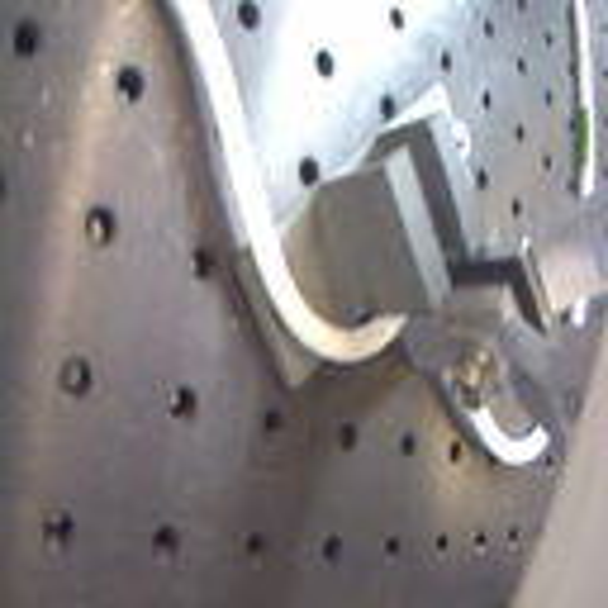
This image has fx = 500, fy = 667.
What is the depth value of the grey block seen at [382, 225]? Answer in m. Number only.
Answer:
0.113
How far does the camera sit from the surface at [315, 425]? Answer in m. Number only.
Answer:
0.130
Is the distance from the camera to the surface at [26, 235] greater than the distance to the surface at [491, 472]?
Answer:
no
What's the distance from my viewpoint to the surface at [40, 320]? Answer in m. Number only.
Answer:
0.090
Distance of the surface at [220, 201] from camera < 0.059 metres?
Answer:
no
